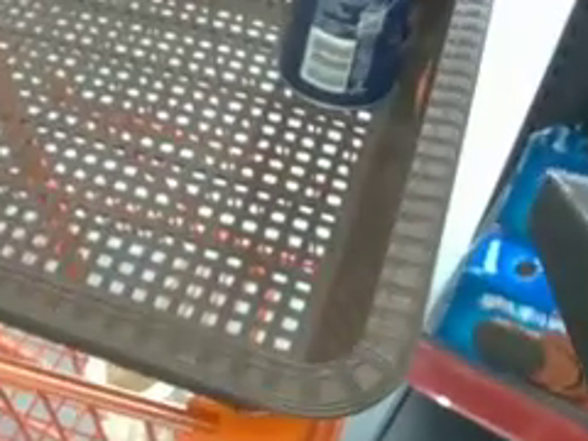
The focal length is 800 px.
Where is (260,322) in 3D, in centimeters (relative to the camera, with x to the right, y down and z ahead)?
(-1.5, 4.4, 34.9)

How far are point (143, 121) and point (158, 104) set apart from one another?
15 millimetres

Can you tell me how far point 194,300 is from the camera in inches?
13.82

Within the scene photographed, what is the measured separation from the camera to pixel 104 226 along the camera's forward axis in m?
0.370

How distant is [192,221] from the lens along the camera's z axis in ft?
1.243

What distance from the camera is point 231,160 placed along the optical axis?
0.407m

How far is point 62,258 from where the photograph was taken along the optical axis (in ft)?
1.159

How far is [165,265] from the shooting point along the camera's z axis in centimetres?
36.1

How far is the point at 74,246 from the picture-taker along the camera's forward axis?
36.1 centimetres

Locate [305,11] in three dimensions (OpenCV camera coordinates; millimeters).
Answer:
(4, -104, 406)

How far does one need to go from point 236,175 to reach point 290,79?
0.070 m

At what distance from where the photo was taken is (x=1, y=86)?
1.383ft

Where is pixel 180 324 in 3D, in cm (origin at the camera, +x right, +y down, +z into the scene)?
(-3.8, 3.4, 25.8)

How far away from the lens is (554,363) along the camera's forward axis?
66.9cm
